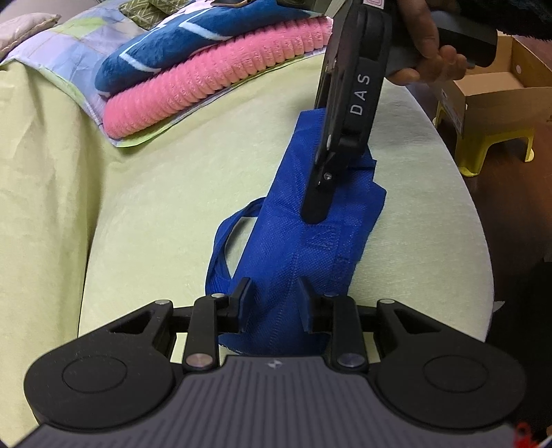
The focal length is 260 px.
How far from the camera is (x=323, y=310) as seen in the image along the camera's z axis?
0.096 m

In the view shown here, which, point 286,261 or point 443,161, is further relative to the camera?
point 443,161

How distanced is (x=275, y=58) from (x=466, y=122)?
39.1 centimetres

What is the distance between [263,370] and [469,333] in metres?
0.160

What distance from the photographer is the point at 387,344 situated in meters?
0.072

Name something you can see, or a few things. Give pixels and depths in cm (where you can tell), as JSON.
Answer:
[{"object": "yellow stool", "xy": [472, 150], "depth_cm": 46.1}, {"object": "pale green sofa seat", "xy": [165, 207], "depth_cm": 32.0}, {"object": "cardboard box", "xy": [500, 99]}, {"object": "folded blue shopping bag", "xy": [293, 248], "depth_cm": 15.1}]

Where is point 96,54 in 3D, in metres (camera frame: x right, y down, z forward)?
(-0.435, -0.412, 0.400)

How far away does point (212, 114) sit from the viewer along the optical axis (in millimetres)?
412

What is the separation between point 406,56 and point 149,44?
0.468 m

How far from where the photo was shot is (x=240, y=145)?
313 mm

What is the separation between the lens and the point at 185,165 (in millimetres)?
352

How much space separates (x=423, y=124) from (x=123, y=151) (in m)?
0.583

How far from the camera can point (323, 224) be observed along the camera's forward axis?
153 mm

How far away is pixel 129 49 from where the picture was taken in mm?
369

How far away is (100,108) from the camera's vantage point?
436 millimetres

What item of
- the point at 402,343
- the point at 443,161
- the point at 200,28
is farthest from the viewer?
the point at 200,28

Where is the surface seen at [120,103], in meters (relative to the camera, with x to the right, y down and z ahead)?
(-0.326, -0.255, 0.423)

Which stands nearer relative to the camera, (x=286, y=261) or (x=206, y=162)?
(x=286, y=261)
